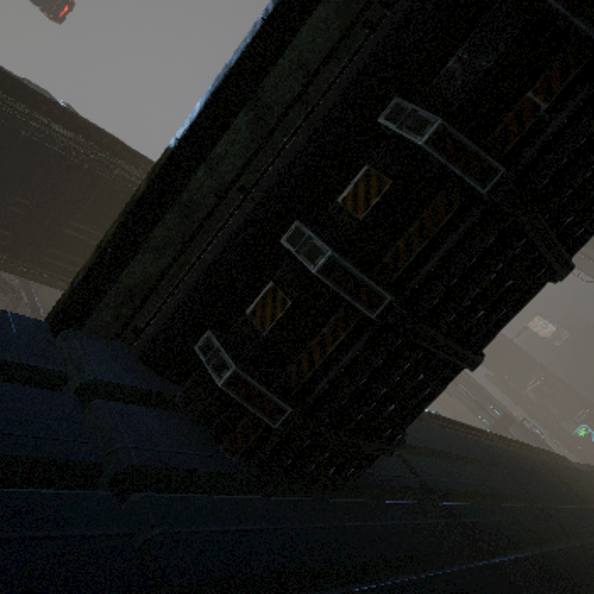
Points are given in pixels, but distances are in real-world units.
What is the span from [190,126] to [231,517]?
10.9ft

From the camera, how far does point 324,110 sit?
194 inches

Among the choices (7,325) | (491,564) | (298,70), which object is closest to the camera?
(7,325)

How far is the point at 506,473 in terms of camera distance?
46.1 feet

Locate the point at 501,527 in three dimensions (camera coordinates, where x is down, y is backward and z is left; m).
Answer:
(3.74, -9.85, -3.25)

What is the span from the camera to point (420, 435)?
11135mm

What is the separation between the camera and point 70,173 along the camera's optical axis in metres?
15.7

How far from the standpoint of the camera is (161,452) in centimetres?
452

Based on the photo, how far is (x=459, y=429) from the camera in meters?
17.0

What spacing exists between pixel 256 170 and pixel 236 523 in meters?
3.30

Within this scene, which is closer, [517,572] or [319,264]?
[319,264]

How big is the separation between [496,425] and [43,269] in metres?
45.4

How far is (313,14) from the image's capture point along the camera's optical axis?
4.76m

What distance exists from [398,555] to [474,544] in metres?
2.67

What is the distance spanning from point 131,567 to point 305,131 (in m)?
3.77

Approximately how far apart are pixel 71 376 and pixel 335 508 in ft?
10.3

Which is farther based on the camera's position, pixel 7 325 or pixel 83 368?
pixel 83 368

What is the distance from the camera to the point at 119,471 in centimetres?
406

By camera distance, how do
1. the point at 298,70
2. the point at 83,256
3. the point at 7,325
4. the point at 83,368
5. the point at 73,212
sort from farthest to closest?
the point at 83,256 > the point at 73,212 > the point at 298,70 > the point at 83,368 > the point at 7,325

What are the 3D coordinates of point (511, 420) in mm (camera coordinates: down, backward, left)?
(10606, -52118, -18291)

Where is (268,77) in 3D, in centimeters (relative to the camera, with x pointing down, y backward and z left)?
(-203, -487, 28)

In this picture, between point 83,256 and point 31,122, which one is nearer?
point 31,122

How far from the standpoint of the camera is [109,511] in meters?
3.56
